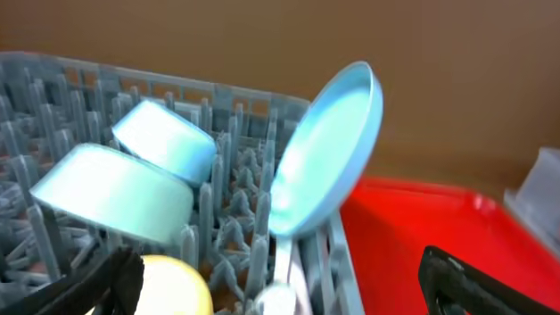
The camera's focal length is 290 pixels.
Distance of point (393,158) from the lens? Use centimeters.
The depth is 57.6 cm.
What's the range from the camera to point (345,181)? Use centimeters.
Approximately 20.6 cm.
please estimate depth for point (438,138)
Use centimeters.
Somewhere near 65.2 cm.
